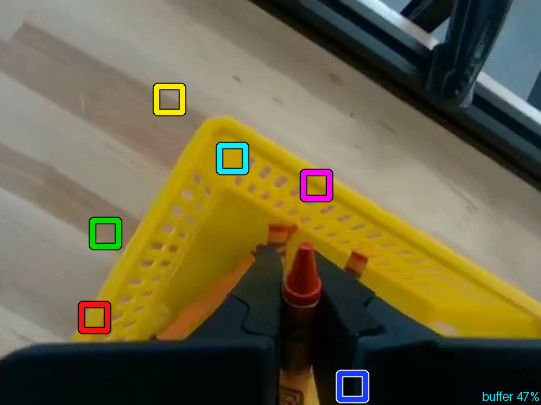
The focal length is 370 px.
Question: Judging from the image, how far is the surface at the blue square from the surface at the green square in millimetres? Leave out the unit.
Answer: 137

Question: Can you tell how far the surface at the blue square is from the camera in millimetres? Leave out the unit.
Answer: 61

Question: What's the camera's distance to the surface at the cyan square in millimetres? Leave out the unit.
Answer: 137

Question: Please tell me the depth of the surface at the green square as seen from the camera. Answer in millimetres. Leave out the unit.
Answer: 164

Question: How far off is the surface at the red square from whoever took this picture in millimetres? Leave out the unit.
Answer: 108

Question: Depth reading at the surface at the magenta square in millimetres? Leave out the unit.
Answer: 127

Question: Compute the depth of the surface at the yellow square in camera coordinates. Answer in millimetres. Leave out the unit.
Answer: 175

